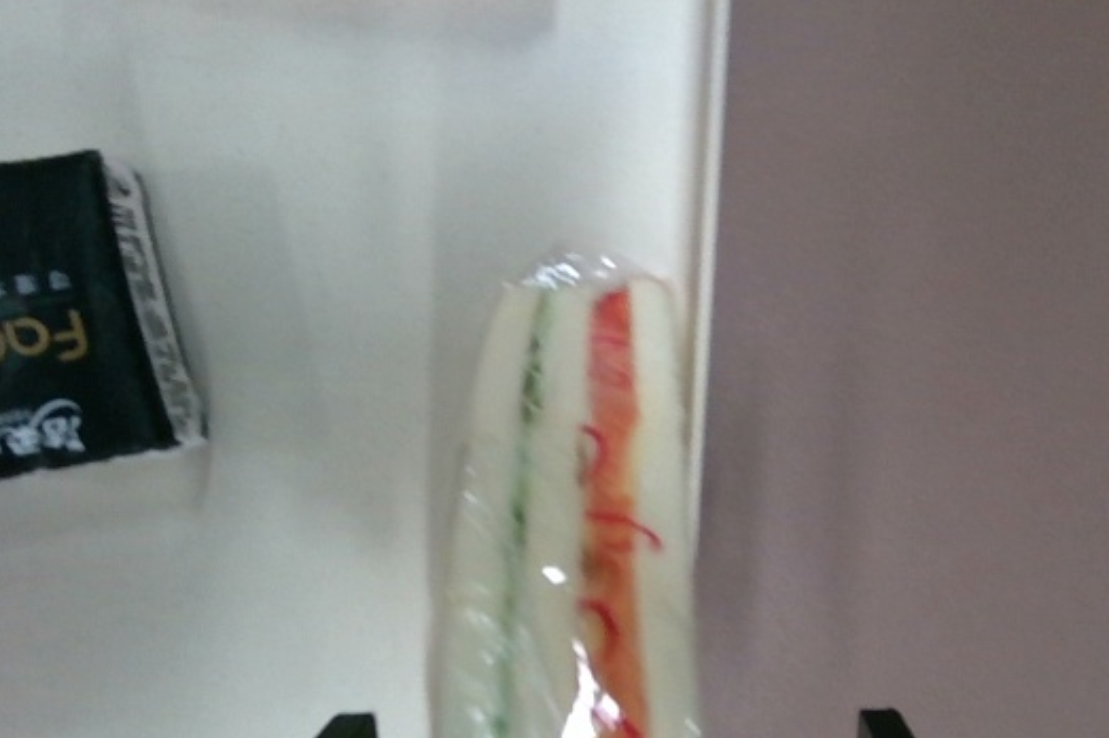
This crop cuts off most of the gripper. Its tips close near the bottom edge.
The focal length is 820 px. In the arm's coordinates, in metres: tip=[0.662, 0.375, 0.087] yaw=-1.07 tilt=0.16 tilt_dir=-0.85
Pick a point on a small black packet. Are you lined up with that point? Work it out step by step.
Small black packet: pixel (75, 321)
Going straight down, the gripper lands at: (619, 687)
Error right in the image ~ -0.121 m
Error up in the image ~ 0.080 m
Image right, in the arm's axes = (cos(yaw), sin(yaw)) = (cos(-1.07), sin(-1.07)) = (0.480, -0.877)
Image up, in the arm's axes = (-sin(yaw), cos(yaw)) = (0.877, 0.480)
Move = error right * image right + error up * image up = -0.121 * (0.480, -0.877) + 0.080 * (0.877, 0.480) = (0.012, 0.145) m
Target = tip + move = (0.662, 0.375) + (0.012, 0.145) = (0.674, 0.520) m
Length of the move = sqrt(0.012**2 + 0.145**2) = 0.145 m
Lined up (within 0.02 m)? 0.145 >= 0.02, so no
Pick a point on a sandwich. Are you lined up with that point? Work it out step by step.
Sandwich: pixel (565, 586)
Going straight down, the gripper lands at: (619, 687)
Error right in the image ~ -0.010 m
Error up in the image ~ 0.021 m
Image right, in the arm's axes = (cos(yaw), sin(yaw)) = (cos(-1.07), sin(-1.07)) = (0.480, -0.877)
Image up, in the arm's axes = (-sin(yaw), cos(yaw)) = (0.877, 0.480)
Move = error right * image right + error up * image up = -0.010 * (0.480, -0.877) + 0.021 * (0.877, 0.480) = (0.014, 0.019) m
Target = tip + move = (0.662, 0.375) + (0.014, 0.019) = (0.676, 0.394) m
Length of the move = sqrt(0.014**2 + 0.019**2) = 0.024 m
Lined up (within 0.02 m)? 0.024 >= 0.02, so no
